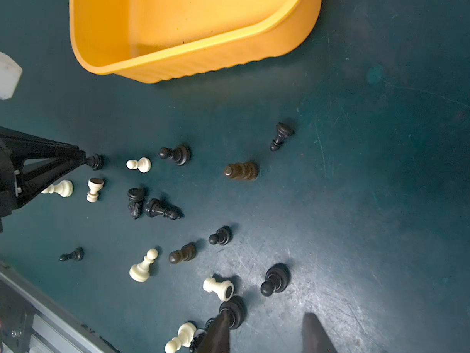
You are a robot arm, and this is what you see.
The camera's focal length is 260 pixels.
Please say which is farther from the gripper's fingertips: the small brown pawn @ [238, 171] or the cream-white pawn @ [187, 330]. The cream-white pawn
Does a move to the right take the gripper away from the dark pawn @ [277, 275]? No
Would advancing the gripper 5 centimetres along its pointing direction carry the fingertips beyond the point level with the dark pawn @ [277, 275]? No
On the screen, to get to the cream-white pawn @ [187, 330], which vertical direction does the dark pawn @ [277, 275] need to take? Down
